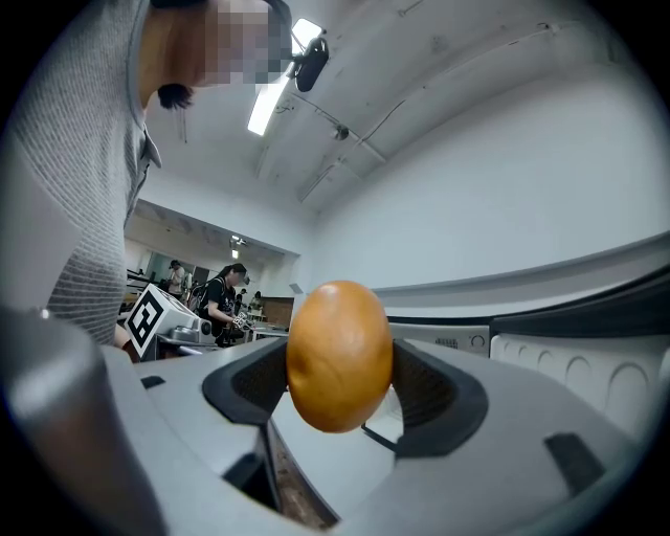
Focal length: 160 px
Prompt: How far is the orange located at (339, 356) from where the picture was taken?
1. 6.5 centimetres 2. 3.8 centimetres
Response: 1.

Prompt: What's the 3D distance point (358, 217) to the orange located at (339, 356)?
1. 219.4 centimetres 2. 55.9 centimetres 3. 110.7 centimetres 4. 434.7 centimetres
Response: 1.

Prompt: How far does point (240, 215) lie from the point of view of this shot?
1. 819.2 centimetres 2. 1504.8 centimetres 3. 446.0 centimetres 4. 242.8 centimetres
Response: 4.

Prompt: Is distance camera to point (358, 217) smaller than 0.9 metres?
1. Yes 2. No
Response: 2.

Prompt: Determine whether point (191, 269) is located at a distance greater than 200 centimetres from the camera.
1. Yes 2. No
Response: 1.

